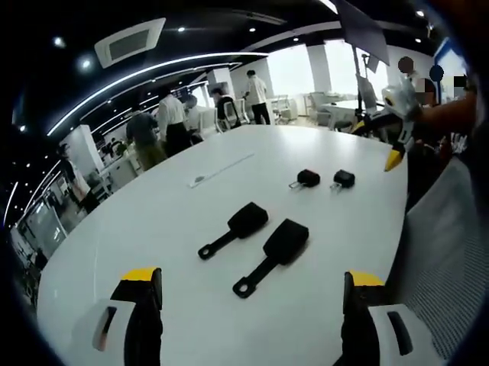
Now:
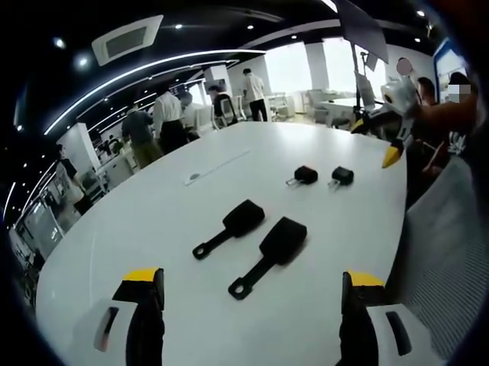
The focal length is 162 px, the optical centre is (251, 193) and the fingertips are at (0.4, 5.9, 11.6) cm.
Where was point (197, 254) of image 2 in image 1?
[202, 254]
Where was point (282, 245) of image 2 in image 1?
[284, 246]
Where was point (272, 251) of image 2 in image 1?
[275, 251]
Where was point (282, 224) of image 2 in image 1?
[285, 226]
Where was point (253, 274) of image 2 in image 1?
[257, 273]
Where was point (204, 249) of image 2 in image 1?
[209, 250]
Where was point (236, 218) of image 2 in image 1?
[240, 220]
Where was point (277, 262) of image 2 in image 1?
[280, 262]
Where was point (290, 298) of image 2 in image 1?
[293, 297]
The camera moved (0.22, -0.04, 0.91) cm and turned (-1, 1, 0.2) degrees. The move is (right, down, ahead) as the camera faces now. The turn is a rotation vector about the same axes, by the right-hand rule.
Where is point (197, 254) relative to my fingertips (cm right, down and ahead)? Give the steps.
Match in image 1: (202, 254)
Lens distortion: small
With the camera's turn undone = (202, 254) rotated by (1, -1, -0.2) degrees = (199, 251)
Disparity in y = 251 - 254 = -3 px, too small to triangulate
Depth by eye ≈ 27.7 cm
Right of the camera ≈ -10.2 cm
Down from the camera ≈ 11.3 cm
From the fingertips = (right, down, depth) - fingertips = (-10.2, 11.3, 27.7) - (0.4, 5.9, 11.6) = (-10.6, 5.4, 16.1) cm
Between the fingers? no
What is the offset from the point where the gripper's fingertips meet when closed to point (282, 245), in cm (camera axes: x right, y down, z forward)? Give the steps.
Match in image 1: (284, 246)
Lens distortion: small
With the camera's turn undone = (284, 246) rotated by (1, -1, -0.2) degrees = (281, 243)
Disparity in y = 243 - 245 = -2 px, too small to triangulate
Depth by eye ≈ 23.7 cm
Right of the camera ≈ 4.6 cm
Down from the camera ≈ 7.9 cm
From the fingertips = (right, down, depth) - fingertips = (4.6, 7.9, 23.7) - (0.4, 5.9, 11.6) = (4.2, 2.0, 12.1) cm
Between the fingers? no
